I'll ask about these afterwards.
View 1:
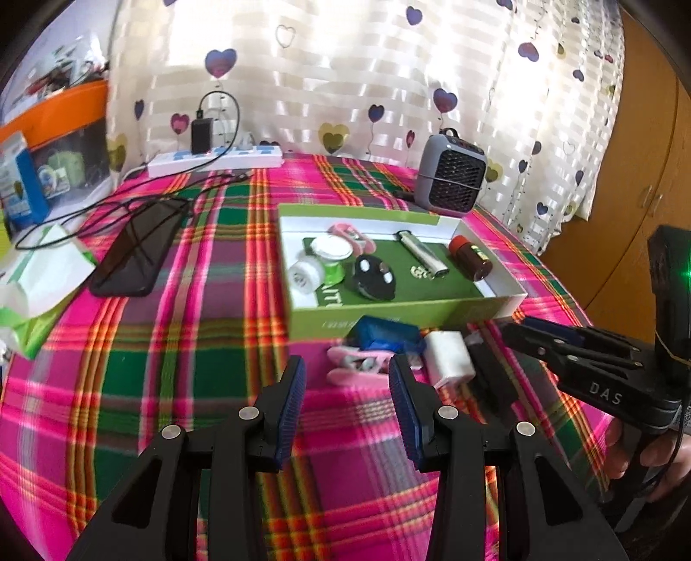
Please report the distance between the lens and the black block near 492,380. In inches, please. Close to 7.5 inches.
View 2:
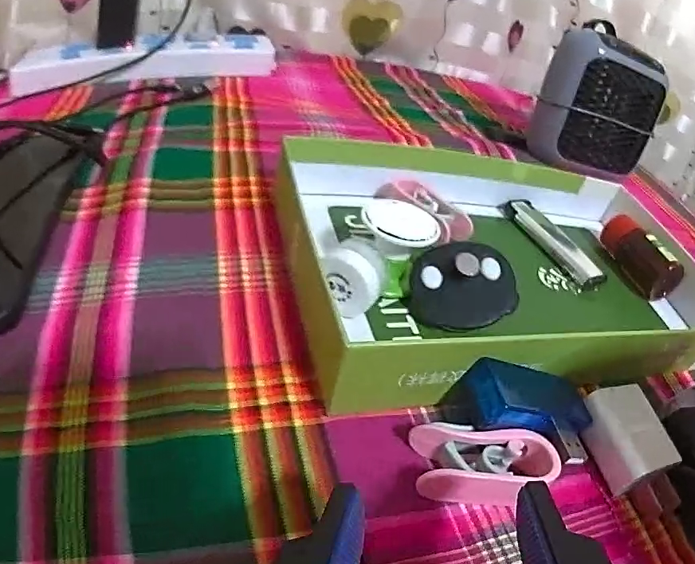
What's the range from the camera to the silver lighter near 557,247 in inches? I'd say 10.4 inches.
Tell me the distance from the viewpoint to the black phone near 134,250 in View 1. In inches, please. Depth: 8.0 inches.
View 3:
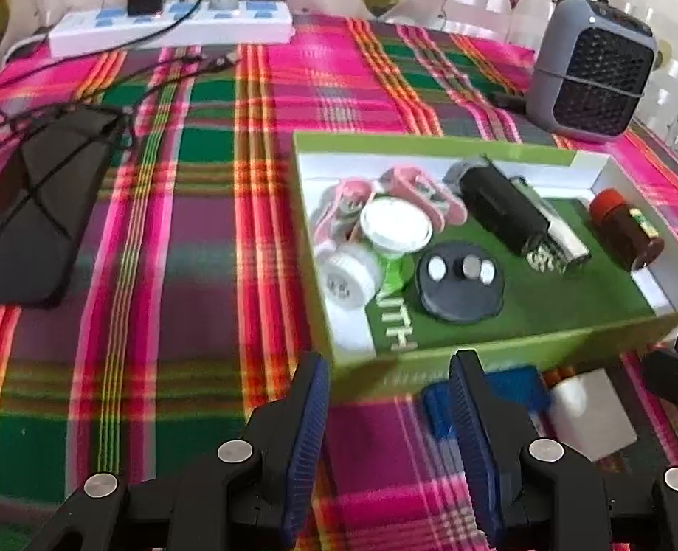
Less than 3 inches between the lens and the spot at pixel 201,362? Nope
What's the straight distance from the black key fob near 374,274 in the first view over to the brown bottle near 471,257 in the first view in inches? Straight line: 5.2 inches.
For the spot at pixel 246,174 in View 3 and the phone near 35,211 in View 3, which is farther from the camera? That's the spot at pixel 246,174 in View 3.
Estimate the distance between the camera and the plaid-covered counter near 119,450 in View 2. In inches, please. 5.4 inches from the camera.
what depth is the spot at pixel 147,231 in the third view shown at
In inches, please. Somewhere near 8.9 inches.
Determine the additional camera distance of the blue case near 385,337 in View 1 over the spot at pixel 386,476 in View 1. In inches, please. by 1.8 inches
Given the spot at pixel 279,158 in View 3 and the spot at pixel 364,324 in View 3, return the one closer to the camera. The spot at pixel 364,324 in View 3 is closer to the camera.
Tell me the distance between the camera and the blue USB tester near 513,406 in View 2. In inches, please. About 5.7 inches.
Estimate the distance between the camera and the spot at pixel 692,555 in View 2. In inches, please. Somewhere near 5.2 inches.
